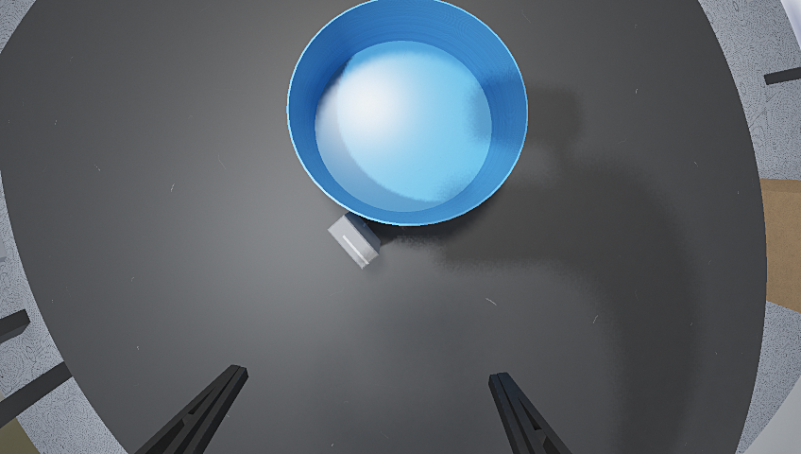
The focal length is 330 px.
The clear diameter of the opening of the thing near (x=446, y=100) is 13.4 cm.
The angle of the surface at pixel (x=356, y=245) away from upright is 90°.
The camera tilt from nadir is 7°.
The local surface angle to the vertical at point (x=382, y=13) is 1°.
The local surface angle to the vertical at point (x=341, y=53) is 3°.
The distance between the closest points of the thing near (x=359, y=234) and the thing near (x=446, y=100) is 0.5 cm.
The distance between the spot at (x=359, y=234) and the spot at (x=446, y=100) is 11.9 cm.
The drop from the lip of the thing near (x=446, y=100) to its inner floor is 6.0 cm.
